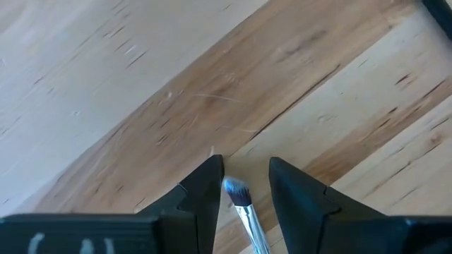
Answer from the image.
How far left or right of the fingertips is the thin silver-ferruled makeup brush? left 7 mm
